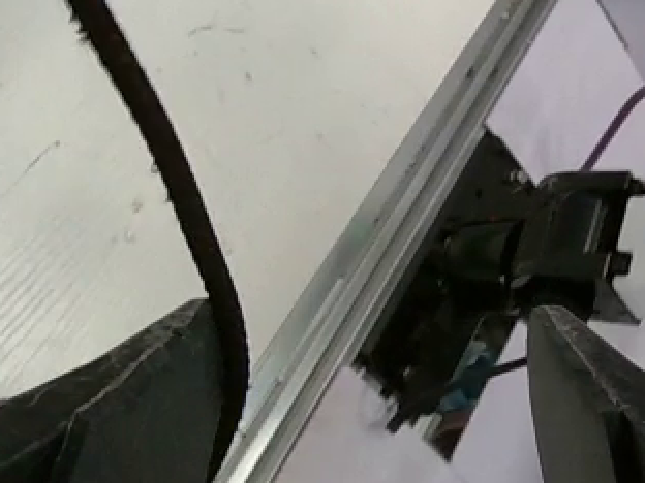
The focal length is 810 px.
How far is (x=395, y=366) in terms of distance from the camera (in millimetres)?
506

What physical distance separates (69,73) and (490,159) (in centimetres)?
30.0

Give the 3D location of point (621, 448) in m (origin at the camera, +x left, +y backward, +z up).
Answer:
(-0.032, -0.085, -0.022)

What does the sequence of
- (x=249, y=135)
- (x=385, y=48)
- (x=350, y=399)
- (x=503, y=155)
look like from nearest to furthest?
1. (x=249, y=135)
2. (x=350, y=399)
3. (x=385, y=48)
4. (x=503, y=155)

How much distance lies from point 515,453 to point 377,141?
254 millimetres

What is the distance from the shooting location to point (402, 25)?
1.757ft

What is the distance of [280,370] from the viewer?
46.2 centimetres

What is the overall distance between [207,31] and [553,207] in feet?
0.70

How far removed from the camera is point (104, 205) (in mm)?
404

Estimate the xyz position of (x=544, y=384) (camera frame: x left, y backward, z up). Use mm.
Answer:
(-37, -134, -24)

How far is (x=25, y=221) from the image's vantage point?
0.38 metres

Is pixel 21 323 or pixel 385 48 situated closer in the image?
pixel 21 323

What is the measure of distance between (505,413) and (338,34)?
0.29m

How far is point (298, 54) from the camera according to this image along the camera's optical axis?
481mm

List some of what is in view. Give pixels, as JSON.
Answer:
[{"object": "cable", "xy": [100, 48]}]

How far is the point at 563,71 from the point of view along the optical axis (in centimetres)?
64.2

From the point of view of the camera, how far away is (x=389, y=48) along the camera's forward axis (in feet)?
1.73

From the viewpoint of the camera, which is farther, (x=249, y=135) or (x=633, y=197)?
(x=249, y=135)
